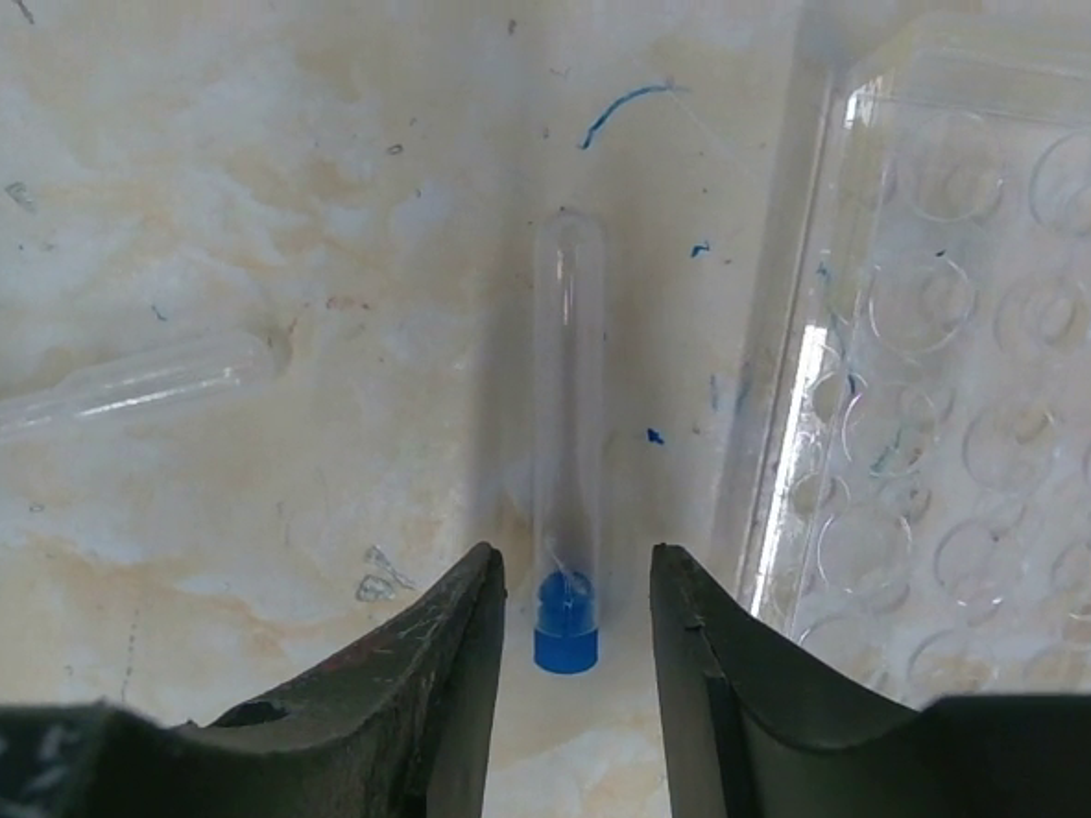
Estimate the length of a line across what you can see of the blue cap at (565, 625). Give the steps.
Actual span ≈ 1.9 cm
Endpoints: (565, 573), (565, 673)
Span in pixels = 673 - 573 = 100 px
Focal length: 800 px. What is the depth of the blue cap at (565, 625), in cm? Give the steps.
Depth = focal length × actual span / span in pixels = 800 × 1.9 / 100 = 15.2 cm
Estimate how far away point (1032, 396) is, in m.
0.15
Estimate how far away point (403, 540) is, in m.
0.16
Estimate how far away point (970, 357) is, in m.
0.15
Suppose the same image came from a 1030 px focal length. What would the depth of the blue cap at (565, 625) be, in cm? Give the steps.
Depth = focal length × actual span / span in pixels = 1030 × 1.9 / 100 = 19.6 cm
